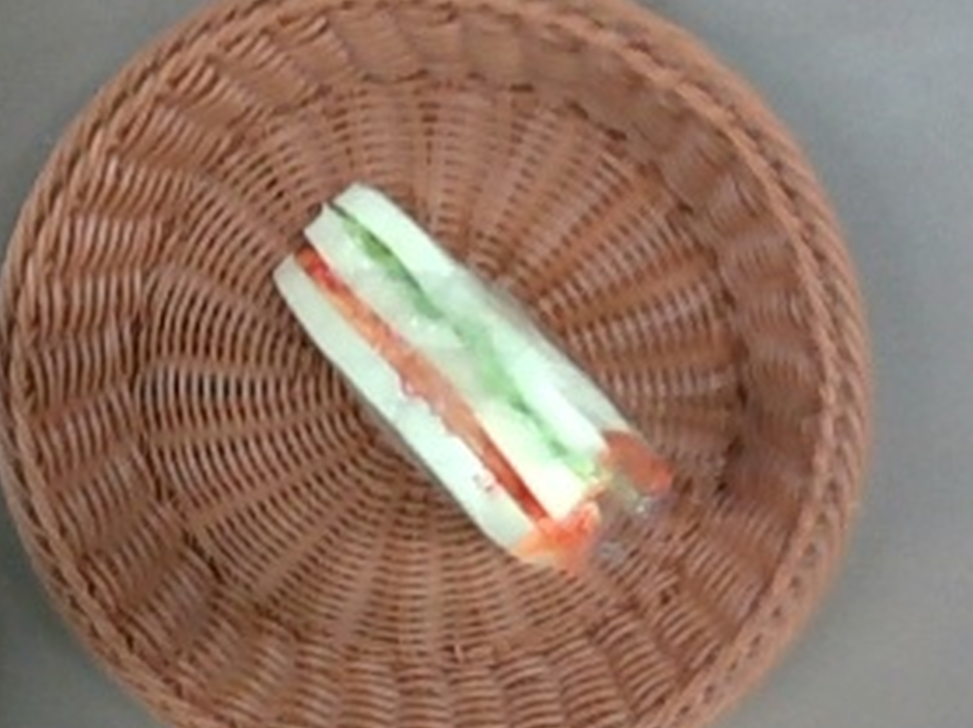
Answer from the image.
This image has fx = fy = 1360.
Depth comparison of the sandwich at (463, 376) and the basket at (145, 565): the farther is the basket.
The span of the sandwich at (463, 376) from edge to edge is two inches.
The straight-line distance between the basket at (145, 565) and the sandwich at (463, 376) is seven inches.
